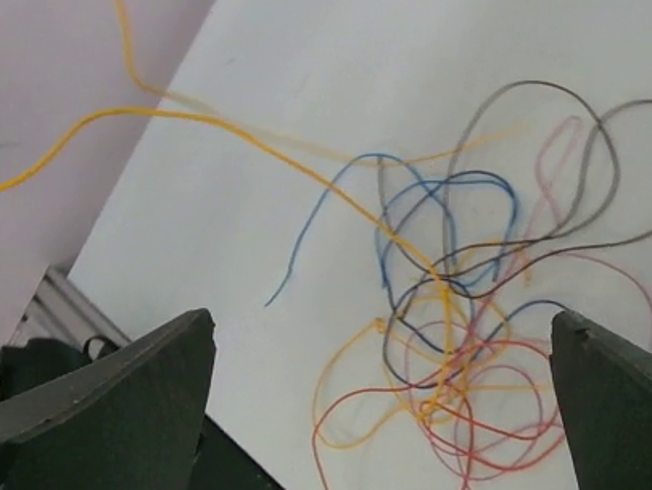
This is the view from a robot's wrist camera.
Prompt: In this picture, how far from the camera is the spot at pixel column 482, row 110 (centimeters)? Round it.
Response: 49 cm.

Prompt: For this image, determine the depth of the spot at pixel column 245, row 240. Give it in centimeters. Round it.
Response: 63 cm.

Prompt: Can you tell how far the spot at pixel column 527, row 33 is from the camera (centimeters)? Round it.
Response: 49 cm.

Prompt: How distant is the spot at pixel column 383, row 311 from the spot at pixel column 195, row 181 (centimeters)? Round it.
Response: 32 cm.

